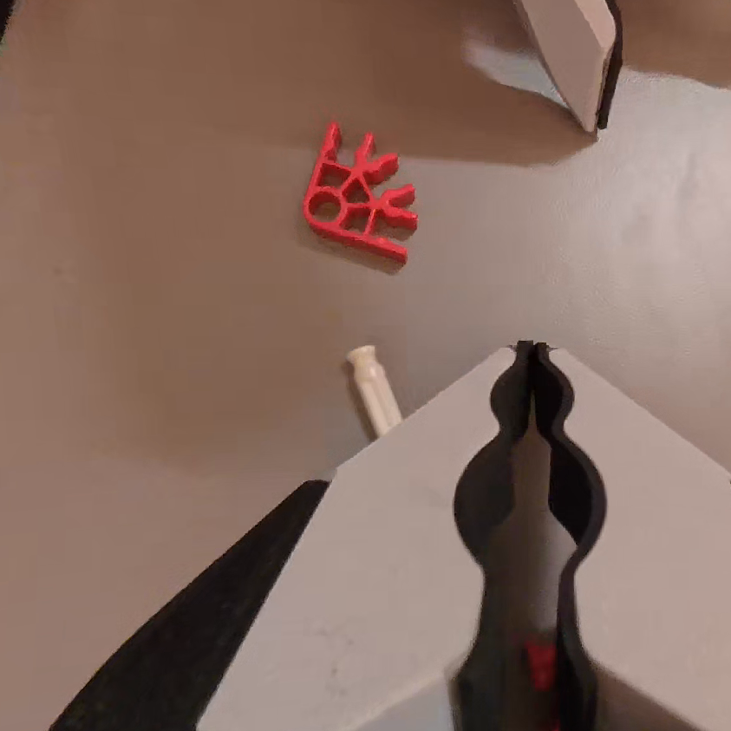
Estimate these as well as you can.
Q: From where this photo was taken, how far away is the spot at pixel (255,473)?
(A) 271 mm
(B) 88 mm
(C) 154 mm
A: C
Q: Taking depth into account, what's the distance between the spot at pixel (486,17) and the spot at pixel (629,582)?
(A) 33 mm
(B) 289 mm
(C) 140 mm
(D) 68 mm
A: C
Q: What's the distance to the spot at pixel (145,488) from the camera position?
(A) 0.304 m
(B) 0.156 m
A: B
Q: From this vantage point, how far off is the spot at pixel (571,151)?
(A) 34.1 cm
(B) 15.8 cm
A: B
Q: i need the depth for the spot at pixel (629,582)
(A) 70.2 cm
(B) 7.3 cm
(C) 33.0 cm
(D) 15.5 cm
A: B
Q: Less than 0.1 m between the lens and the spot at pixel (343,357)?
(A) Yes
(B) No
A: B
